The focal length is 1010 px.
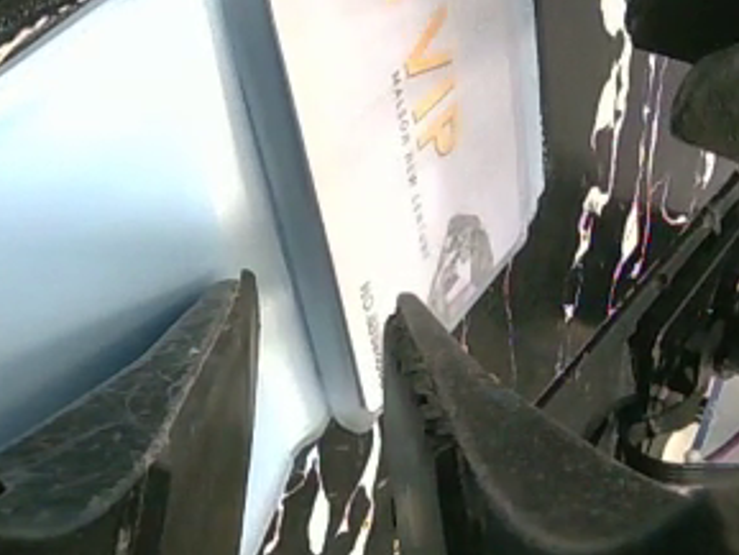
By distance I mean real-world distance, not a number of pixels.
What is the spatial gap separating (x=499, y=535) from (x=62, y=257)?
0.07 m

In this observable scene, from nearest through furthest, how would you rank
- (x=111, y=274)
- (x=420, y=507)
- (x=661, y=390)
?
(x=420, y=507) < (x=111, y=274) < (x=661, y=390)

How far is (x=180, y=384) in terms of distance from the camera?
0.343 feet

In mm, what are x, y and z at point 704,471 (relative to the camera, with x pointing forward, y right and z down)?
(384, 124, 71)

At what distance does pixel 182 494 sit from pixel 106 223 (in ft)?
0.14

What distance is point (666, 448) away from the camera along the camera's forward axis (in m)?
0.43

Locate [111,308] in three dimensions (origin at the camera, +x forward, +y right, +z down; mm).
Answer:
(124, -32, 4)

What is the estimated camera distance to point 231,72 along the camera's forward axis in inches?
5.13

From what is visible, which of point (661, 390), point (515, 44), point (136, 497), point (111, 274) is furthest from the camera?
point (661, 390)

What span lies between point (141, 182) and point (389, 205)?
50 millimetres

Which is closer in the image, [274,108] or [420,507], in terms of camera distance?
[420,507]

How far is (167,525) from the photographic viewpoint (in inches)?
3.20

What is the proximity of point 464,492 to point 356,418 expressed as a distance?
0.10 m

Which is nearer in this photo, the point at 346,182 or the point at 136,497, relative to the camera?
the point at 136,497

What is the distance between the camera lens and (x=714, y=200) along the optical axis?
16.08 inches

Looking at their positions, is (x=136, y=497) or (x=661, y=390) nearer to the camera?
(x=136, y=497)

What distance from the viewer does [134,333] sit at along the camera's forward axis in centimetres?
12.9

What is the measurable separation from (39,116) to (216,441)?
0.133 ft

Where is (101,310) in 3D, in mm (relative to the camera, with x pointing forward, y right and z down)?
(123, -33, 4)

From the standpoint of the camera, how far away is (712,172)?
39.1 centimetres

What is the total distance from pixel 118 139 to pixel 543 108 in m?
0.14

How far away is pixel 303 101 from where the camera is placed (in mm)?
134

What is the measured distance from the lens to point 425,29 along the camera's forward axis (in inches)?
6.12
